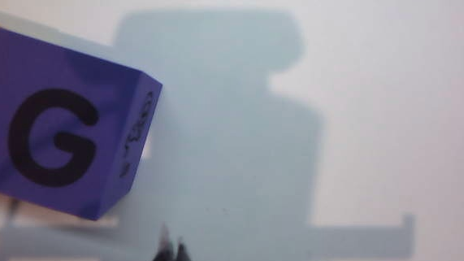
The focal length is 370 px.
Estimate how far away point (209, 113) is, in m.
0.172
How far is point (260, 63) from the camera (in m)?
0.173
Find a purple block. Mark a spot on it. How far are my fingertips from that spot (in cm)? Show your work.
Where the fingertips would meet: pixel (174, 253), depth ≈ 9.6 cm
Purple block: pixel (58, 122), depth ≈ 12.2 cm
Forward = object depth - fingertip depth = 12.2 - 9.6 = 2.6 cm
Right of the fingertips ≈ -4.0 cm
Down from the fingertips ≈ -3.3 cm
Distance = √(forward² + right² + down²) = √(2.6² + (-4.0)² + (-3.3)²) = 5.8 cm
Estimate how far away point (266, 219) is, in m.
0.171
